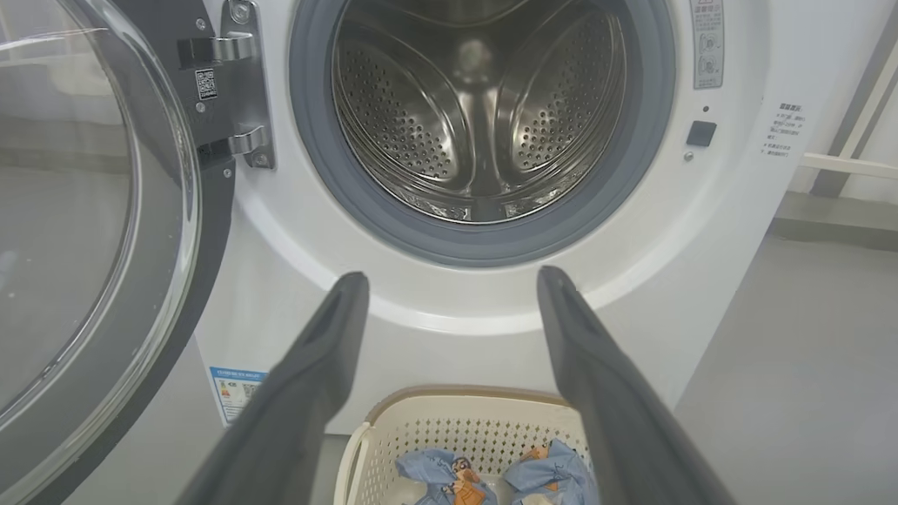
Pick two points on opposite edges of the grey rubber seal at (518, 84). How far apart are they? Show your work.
Real span ≈ 33.2 cm
Edges: (290, 84), (674, 84)
Span in the image = 674 − 290 = 384 px
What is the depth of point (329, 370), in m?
0.081
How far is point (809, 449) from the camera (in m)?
0.646
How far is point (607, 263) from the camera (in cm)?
45.3
